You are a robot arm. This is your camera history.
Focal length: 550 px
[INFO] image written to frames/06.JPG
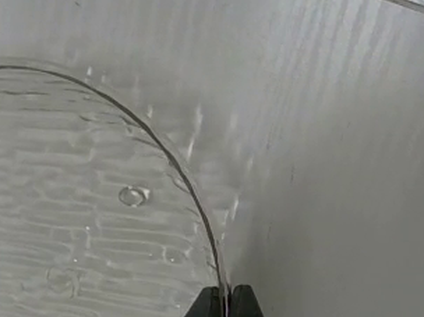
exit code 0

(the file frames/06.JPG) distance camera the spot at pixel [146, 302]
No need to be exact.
17 cm.
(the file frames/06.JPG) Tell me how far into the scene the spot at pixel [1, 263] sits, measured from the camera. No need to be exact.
19 cm.
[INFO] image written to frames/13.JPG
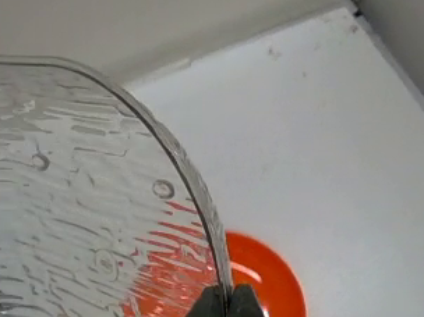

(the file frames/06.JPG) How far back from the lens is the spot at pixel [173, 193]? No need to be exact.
16 cm.
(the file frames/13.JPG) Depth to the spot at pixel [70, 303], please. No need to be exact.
18 cm.
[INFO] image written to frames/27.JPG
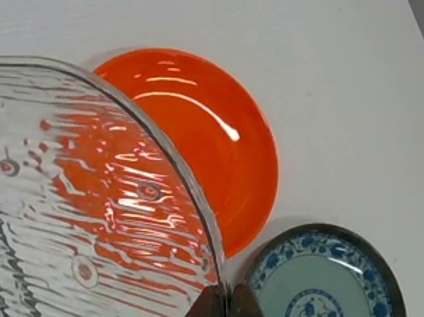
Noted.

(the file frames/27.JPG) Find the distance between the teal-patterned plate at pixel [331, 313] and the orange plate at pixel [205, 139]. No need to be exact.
16 cm.
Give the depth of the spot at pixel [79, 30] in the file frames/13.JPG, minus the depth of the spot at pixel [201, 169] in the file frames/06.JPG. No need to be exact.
34 cm.
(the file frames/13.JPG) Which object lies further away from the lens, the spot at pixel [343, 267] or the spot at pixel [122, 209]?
The spot at pixel [343, 267].
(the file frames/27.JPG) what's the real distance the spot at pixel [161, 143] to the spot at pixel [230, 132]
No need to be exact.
24 cm.
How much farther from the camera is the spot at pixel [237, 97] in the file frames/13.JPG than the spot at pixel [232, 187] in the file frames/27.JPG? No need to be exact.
19 cm.
